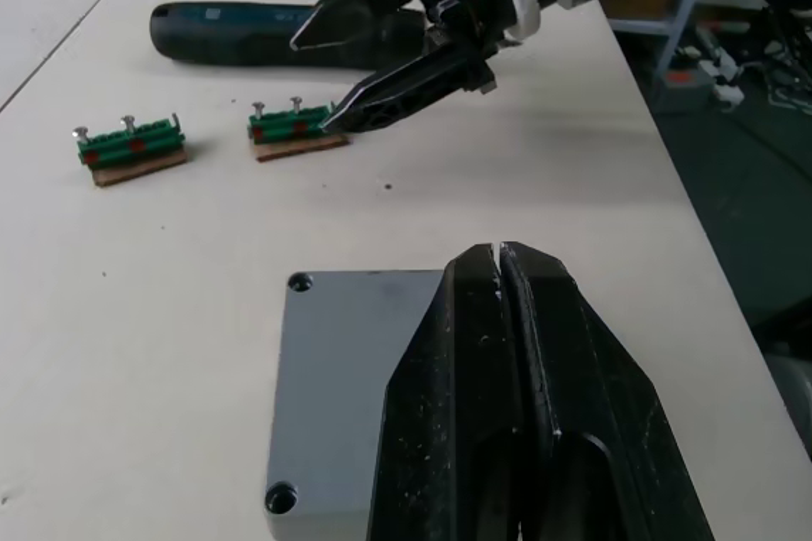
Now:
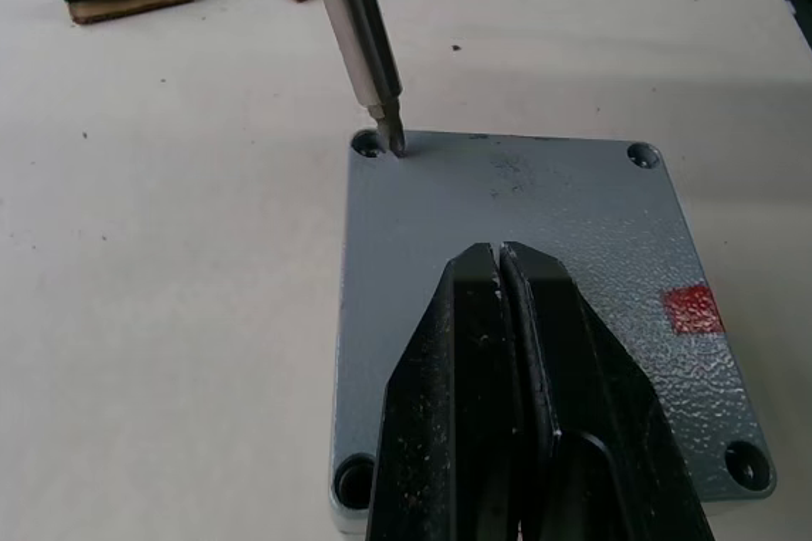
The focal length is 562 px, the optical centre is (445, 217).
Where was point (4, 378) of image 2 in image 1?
[46, 463]
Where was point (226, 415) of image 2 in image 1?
[206, 482]
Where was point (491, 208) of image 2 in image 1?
[379, 326]
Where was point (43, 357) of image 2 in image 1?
[73, 446]
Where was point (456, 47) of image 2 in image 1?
[388, 186]
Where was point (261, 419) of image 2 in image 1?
[231, 484]
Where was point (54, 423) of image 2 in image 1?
[81, 494]
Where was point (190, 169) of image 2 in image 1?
[182, 298]
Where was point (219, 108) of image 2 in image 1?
[204, 249]
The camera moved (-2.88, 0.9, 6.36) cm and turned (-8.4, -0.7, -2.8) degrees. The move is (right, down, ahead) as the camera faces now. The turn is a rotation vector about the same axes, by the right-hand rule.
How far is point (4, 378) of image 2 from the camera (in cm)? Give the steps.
Same point in image 1: (46, 463)
Lens distortion: too large to triangulate
Estimated depth ≈ 13.4 cm
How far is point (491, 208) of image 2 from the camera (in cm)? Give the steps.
Same point in image 1: (379, 326)
Lens distortion: small
Corrected for the turn = (379, 326) rotated by (8.4, 0.7, 2.8) degrees = (384, 239)
Disparity in x = 384 − 491 = -107 px
Pixels from centre = 384 − 445 = -61 px
Depth = (focal length × move right − pixels from centre × move ahead) ÷ disparity = (562 × (-2.88) − (-61) × 6.36) ÷ (-107) = (-1618.56 − (-387.96)) ÷ (-107) = -1230.6 ÷ (-107) = 11.5 cm
